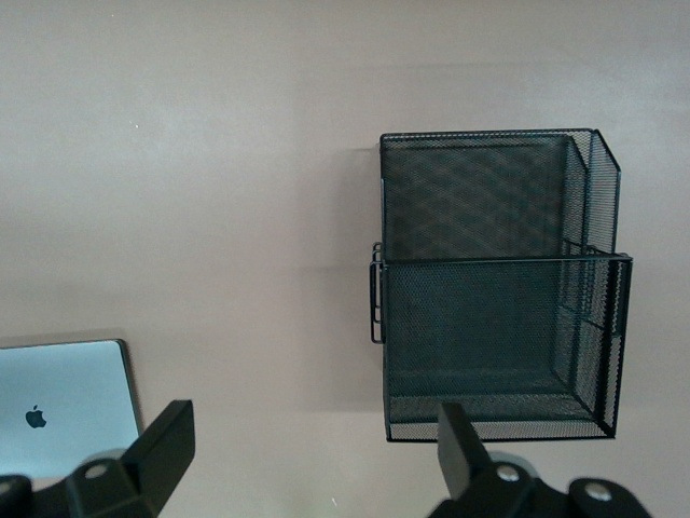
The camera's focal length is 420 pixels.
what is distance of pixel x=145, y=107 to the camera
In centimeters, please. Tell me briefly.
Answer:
Roughly 54.4 cm.
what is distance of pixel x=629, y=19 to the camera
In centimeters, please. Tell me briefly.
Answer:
Roughly 50.6 cm.
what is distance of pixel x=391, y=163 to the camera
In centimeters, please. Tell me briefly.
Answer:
Roughly 54.5 cm.
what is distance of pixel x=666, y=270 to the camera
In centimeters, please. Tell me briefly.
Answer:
Roughly 56.0 cm.
